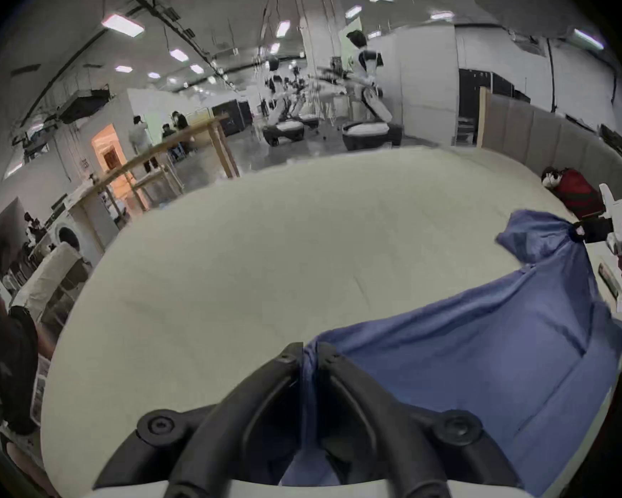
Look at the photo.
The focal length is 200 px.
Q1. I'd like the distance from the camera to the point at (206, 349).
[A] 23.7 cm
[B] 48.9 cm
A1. A

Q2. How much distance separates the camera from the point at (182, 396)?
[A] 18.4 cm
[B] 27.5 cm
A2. A

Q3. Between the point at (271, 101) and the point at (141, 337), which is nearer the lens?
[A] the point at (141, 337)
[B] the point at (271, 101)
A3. A

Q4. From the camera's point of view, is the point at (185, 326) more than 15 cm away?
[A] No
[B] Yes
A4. B

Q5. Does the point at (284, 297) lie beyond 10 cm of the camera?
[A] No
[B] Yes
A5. B

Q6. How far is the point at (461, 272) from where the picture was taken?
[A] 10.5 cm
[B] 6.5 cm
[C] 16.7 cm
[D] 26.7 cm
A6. D

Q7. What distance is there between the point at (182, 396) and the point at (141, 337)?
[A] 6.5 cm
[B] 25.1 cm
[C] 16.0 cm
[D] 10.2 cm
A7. C

